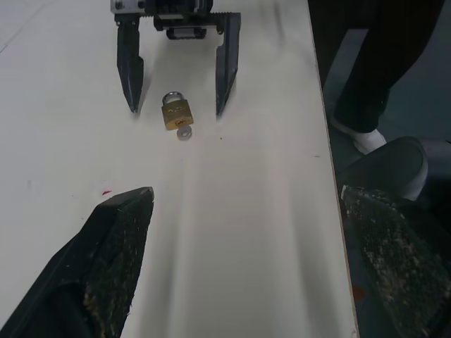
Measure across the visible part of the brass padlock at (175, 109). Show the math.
Real size: about 2.2 cm
Opposite edges: (163, 113), (188, 106)
Size in the image = sqrt((188 - 163)^2 + (113 - 106)^2) = 26 px
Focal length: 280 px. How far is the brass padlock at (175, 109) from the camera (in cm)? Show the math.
Distance = focal length * real size / size in the image = 280 * 2.2 / 26 = 23.7 cm
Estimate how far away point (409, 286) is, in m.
0.067
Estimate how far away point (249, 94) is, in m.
0.244
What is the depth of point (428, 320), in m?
0.063
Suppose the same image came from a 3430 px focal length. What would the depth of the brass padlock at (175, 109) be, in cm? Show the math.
Distance = focal length * real size / size in the image = 3430 * 2.2 / 26 = 290.2 cm
